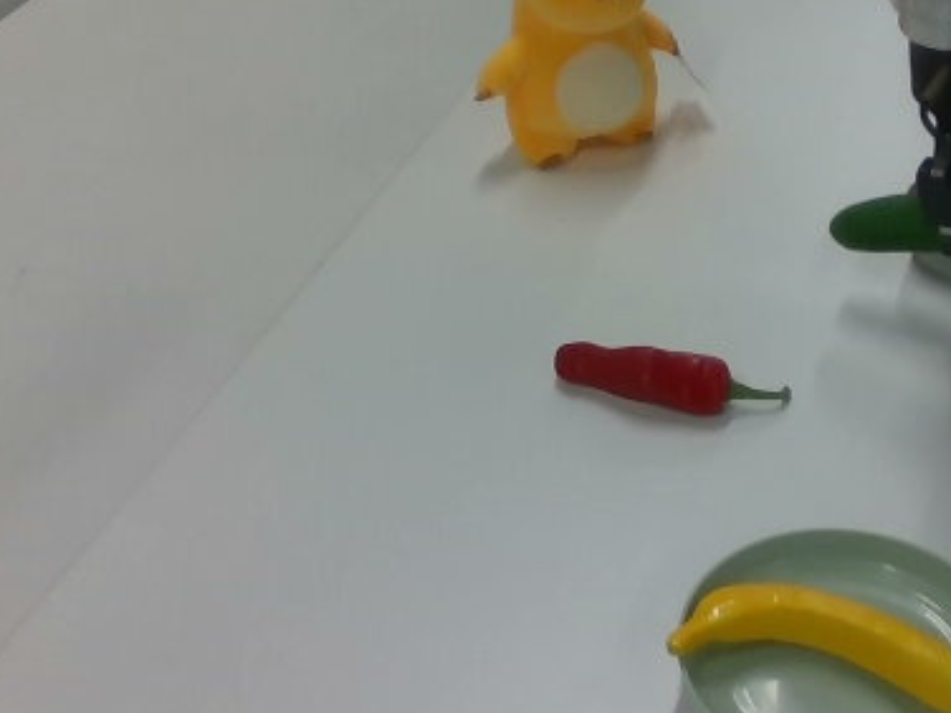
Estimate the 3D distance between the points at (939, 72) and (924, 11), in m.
0.048
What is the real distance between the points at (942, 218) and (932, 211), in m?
0.011
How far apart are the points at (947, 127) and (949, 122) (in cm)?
0.5
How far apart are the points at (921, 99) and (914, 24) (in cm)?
6.3
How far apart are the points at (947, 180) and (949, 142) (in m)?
0.031
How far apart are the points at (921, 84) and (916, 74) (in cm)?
0.8
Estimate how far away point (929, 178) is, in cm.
103.8
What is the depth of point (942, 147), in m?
1.045
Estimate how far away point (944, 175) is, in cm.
103.1
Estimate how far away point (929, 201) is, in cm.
105.7
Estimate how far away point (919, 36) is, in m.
1.003
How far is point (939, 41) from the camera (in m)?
0.994
